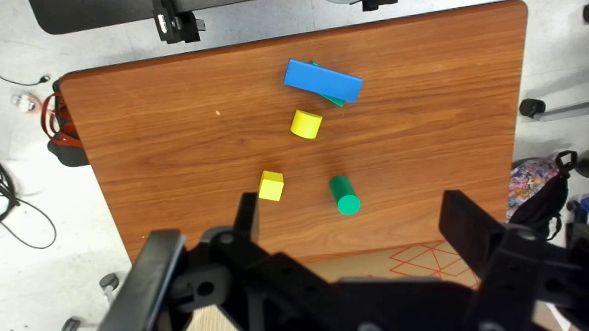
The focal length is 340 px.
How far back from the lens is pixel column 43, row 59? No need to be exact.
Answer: The estimated depth of pixel column 43, row 59 from the camera is 1122mm.
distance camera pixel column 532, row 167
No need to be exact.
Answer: Looking through the camera, pixel column 532, row 167 is about 1184mm away.
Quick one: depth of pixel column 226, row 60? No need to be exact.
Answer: The distance from the camera to pixel column 226, row 60 is 418mm.
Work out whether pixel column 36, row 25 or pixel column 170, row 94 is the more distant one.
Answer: Checking pixel column 36, row 25 against pixel column 170, row 94, the farther from the camera turns out to be pixel column 36, row 25.
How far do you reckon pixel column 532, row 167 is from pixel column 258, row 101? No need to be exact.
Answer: The straight-line distance between pixel column 532, row 167 and pixel column 258, row 101 is 1156mm.
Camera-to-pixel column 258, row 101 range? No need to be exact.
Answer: Pixel column 258, row 101 is at a depth of 439mm.
